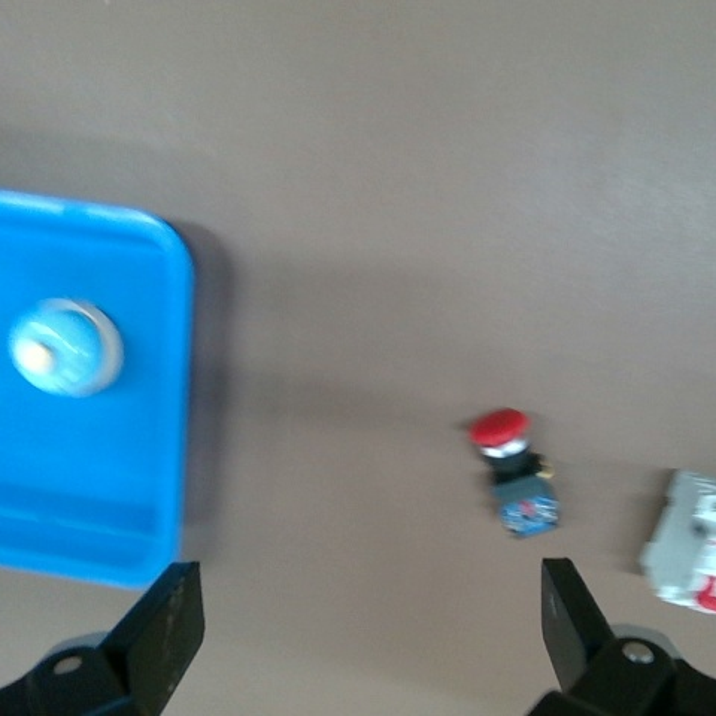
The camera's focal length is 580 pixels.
In a left-right mirrored copy of this photo, which side shows the blue tray at (49,484), left or right?
Answer: right
Measuring sideways from the white circuit breaker, which edge of the frame, right or left, could a ruler reach in the shortest distance?
Answer: right
Judged from the camera's view, is the sentence 'the white circuit breaker is not on the gripper's left' false or true?
Answer: true
